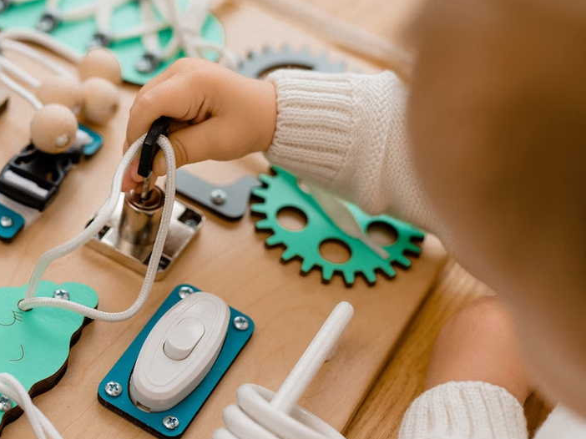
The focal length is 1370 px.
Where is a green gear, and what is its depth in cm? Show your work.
Position in the image: (326, 231)
Opposite edges: (252, 204), (409, 265)
Size in the image = sqrt((409 - 252)^2 + (265 - 204)^2) = 168 px
Physical size ≈ 7.7 cm
Distance = focal length * physical size / size in the image = 1370 * 7.7 / 168 = 62.8 cm
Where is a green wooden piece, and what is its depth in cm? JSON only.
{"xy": [12, 353], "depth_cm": 55.6}
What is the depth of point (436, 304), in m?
0.617
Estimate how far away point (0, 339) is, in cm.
56.0
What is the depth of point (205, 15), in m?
0.705
